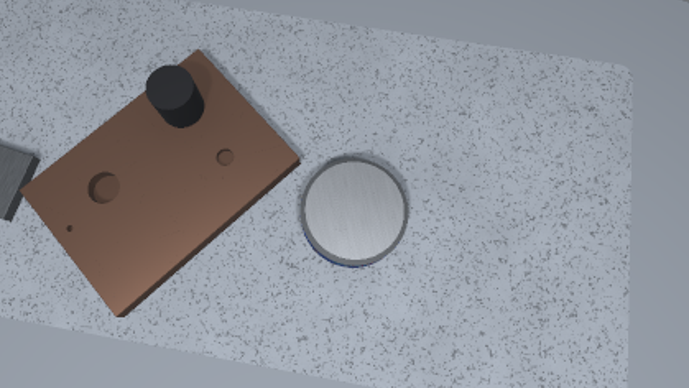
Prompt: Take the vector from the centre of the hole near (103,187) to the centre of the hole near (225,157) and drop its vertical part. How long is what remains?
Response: 102 millimetres

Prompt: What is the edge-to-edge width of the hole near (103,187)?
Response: 27 millimetres

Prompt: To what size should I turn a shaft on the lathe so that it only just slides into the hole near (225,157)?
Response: 15 millimetres

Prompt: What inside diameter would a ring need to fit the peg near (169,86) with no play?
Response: 38 millimetres

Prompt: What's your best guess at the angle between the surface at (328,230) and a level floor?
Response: 0 deg

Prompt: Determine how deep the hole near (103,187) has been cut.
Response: 14 millimetres

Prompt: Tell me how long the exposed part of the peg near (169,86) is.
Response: 45 millimetres

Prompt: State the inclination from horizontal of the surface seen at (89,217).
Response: 0 deg

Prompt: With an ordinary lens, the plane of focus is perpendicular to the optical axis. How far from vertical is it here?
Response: 78 deg

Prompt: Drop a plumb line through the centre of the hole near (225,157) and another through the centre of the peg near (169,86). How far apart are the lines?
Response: 58 millimetres

